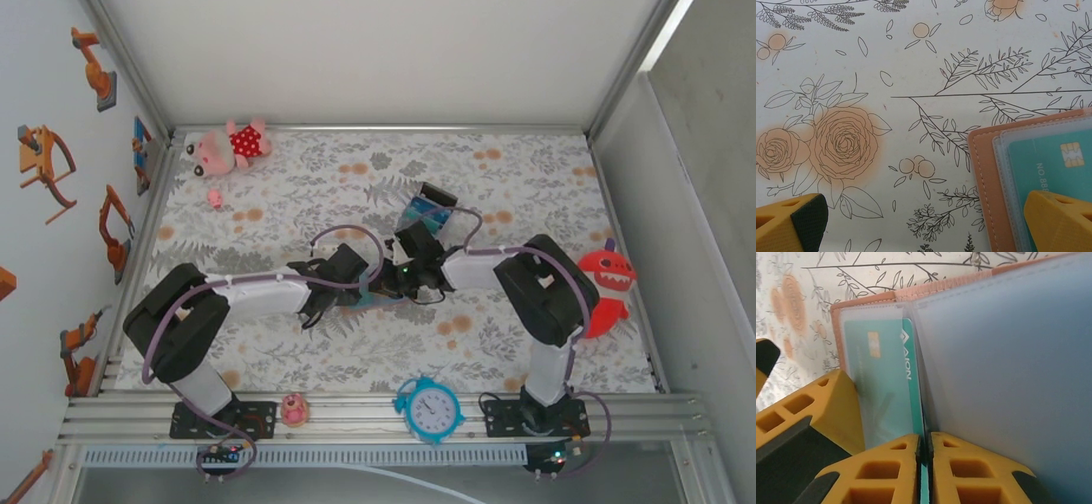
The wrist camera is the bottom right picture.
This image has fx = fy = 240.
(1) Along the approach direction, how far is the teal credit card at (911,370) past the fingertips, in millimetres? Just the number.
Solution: 12
